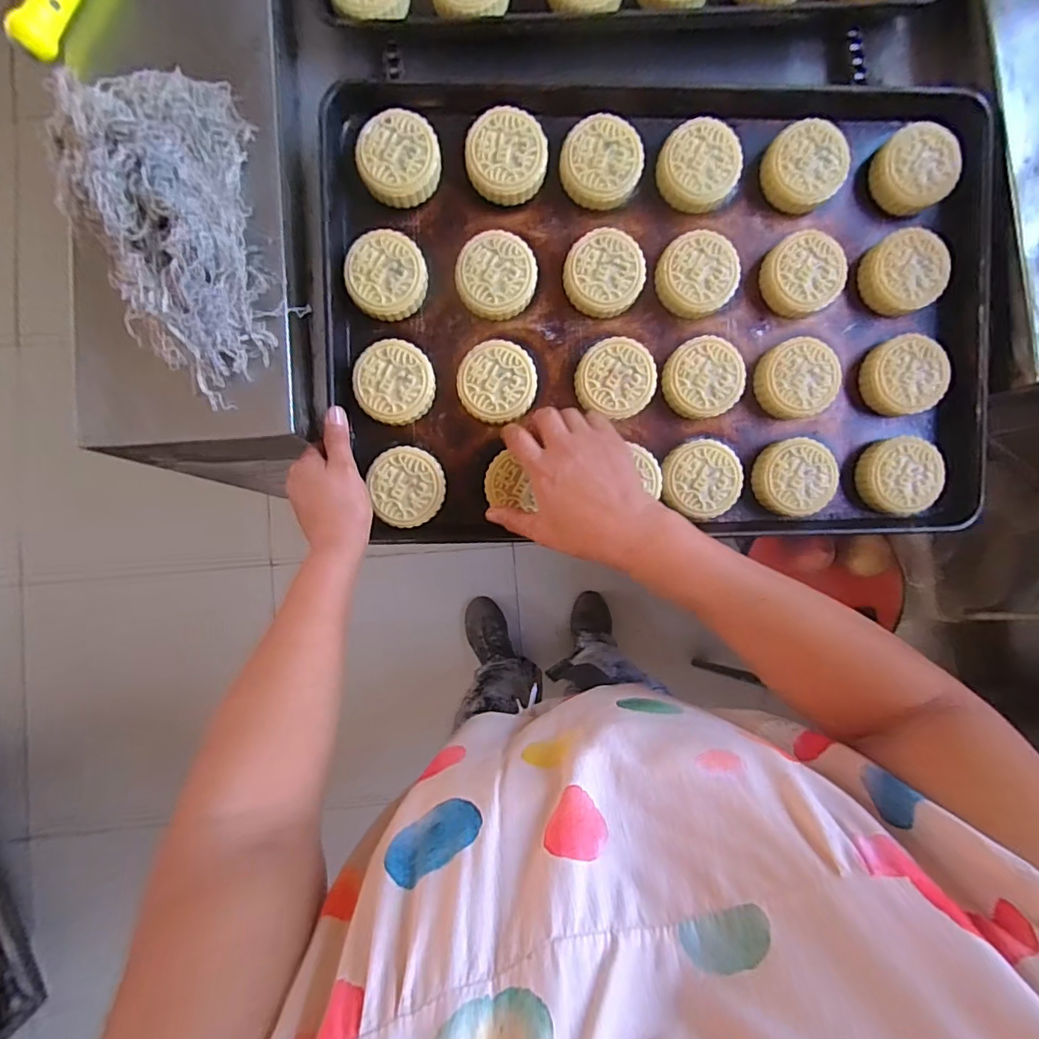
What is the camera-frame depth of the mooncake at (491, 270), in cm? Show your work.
Opposite edges: (496, 230), (496, 321)
Actual size across the line of sight ~ 8.3 cm
Size in pixels = 321 - 230 = 91 px
Focal length ~ 530 px
Distance = focal length * actual size / size in pixels = 530 * 8.3 / 91 = 48.3 cm
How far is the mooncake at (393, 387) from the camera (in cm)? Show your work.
Opposite edges: (393, 338), (393, 426)
Actual size across the line of sight ~ 7.9 cm
Size in pixels = 426 - 338 = 88 px
Distance = focal length * actual size / size in pixels = 530 * 7.9 / 88 = 47.6 cm
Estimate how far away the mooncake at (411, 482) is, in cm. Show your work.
Opposite edges: (405, 445), (405, 529)
Actual size across the line of sight ~ 7.6 cm
Size in pixels = 529 - 445 = 84 px
Distance = focal length * actual size / size in pixels = 530 * 7.6 / 84 = 48.0 cm
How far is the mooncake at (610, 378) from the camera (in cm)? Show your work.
Opposite edges: (615, 336), (616, 420)
Actual size across the line of sight ~ 7.7 cm
Size in pixels = sqrt((616 - 615)**2 + (420 - 336)**2) = 84 px
Distance = focal length * actual size / size in pixels = 530 * 7.7 / 84 = 48.6 cm
